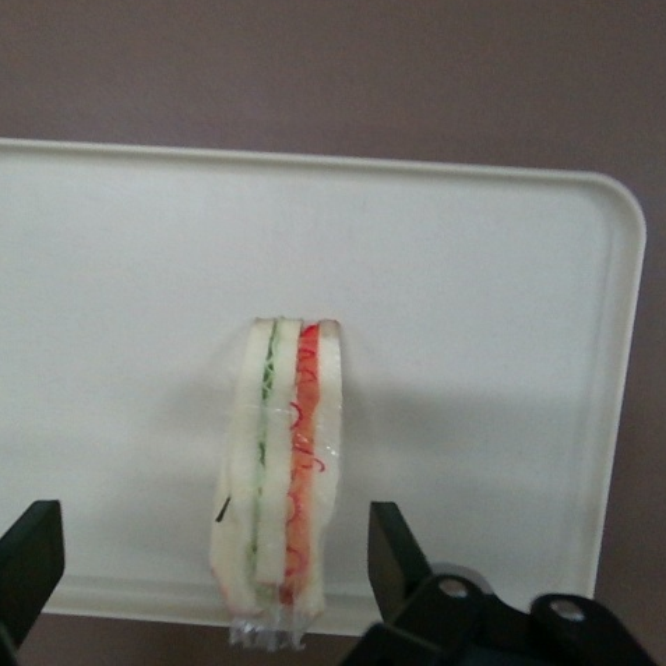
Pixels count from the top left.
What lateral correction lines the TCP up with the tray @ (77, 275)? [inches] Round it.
Left by 3 inches.
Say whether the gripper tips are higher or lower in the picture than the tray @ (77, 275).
Lower.
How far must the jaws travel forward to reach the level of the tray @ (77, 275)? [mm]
148 millimeters.
